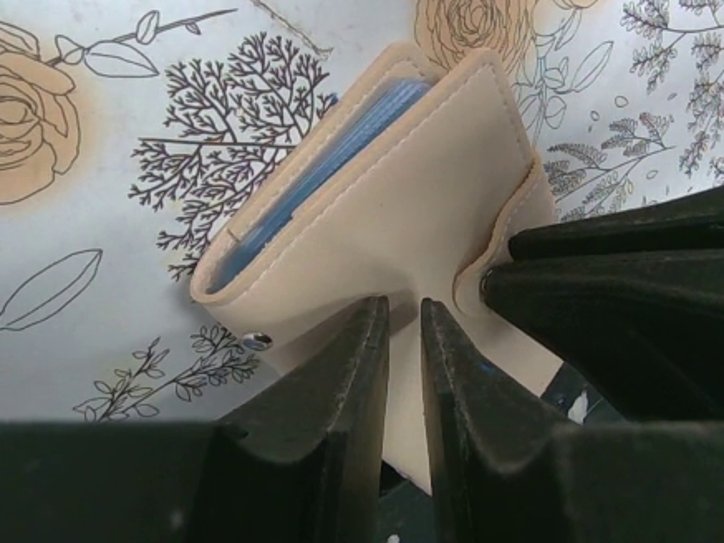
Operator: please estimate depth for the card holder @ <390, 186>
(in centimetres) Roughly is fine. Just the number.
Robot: 14
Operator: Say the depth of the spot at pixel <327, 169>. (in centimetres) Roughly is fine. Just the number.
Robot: 14
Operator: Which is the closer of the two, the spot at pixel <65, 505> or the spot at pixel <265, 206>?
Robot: spot at pixel <65, 505>
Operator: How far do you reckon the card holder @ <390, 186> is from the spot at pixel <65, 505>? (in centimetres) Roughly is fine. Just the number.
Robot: 11
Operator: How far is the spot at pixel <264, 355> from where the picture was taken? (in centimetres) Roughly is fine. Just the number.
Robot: 14
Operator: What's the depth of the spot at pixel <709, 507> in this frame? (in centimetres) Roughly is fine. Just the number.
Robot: 3
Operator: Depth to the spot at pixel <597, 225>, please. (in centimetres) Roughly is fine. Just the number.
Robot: 15
